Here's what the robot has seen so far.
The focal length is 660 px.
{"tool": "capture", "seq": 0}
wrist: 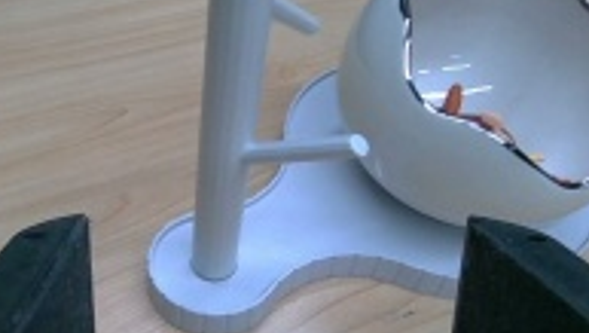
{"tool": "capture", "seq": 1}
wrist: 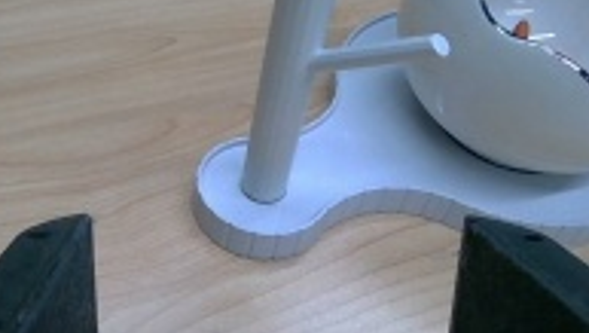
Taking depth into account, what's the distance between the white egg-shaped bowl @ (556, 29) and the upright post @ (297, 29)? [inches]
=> Roughly 7.3 inches
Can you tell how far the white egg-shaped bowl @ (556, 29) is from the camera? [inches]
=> Roughly 14.0 inches
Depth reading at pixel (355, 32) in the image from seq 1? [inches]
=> Roughly 15.0 inches
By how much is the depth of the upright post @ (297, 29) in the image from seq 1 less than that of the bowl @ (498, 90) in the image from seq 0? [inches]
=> 5.4 inches
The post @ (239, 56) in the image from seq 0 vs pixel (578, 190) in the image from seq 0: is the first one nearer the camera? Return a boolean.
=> True
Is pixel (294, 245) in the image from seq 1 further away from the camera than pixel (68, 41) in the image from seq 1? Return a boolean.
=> False
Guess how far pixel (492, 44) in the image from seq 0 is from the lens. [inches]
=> Roughly 14.0 inches
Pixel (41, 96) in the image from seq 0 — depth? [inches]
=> Roughly 14.3 inches
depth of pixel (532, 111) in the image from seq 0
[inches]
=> Roughly 14.2 inches
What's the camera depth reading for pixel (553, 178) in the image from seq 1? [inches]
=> Roughly 12.8 inches
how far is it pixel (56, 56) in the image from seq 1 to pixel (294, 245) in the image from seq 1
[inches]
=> Roughly 6.5 inches
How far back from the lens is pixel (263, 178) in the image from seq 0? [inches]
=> Roughly 13.6 inches
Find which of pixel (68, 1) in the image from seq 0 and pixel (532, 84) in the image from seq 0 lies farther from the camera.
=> Pixel (68, 1) in the image from seq 0
